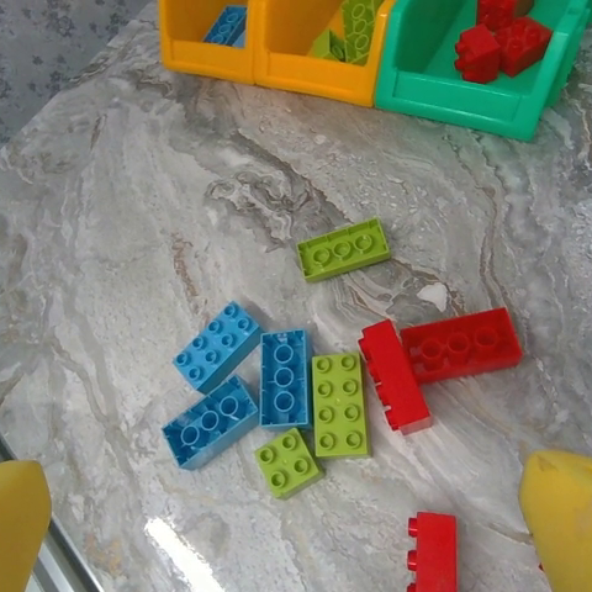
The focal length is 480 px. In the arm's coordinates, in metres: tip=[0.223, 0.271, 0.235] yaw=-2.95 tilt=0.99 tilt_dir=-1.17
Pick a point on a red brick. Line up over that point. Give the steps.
Red brick: at (433, 555)
Spot straight below the gripper: (401, 533)
Gap right in the picture ≈ 0.018 m
Gap up in the picture ≈ -0.012 m
Picture right, in the arm's axes = (cos(yaw), sin(yaw)) = (cos(-2.95), sin(-2.95)) = (-0.982, -0.190)
Picture up, in the arm's axes = (-sin(yaw), cos(yaw)) = (0.190, -0.982)
Move = gap right · picture right + gap up · picture up = 0.018 · (-0.982, -0.190) + (-0.012) · (0.190, -0.982) = (-0.020, 0.008) m
Goal = tip + move = (0.223, 0.271) + (-0.020, 0.008) = (0.203, 0.279) m
Distance to move = √((-0.020)² + 0.008²) = 0.022 m
Lined up to begin with (within 0.02 m)? 0.022 ≥ 0.02, so no
